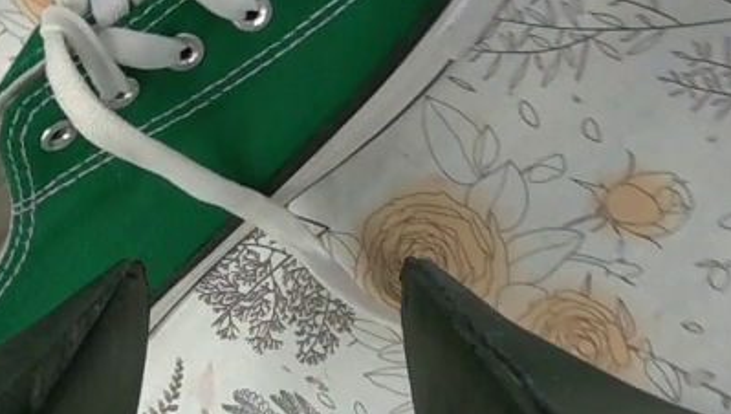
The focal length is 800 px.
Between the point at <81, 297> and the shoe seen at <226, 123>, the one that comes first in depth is the point at <81, 297>.
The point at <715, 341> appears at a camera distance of 20.0 centimeters.
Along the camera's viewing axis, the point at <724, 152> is 19.6 centimeters out.
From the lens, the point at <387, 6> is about 18.2 centimeters away.
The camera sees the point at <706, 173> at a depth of 19.7 centimeters.
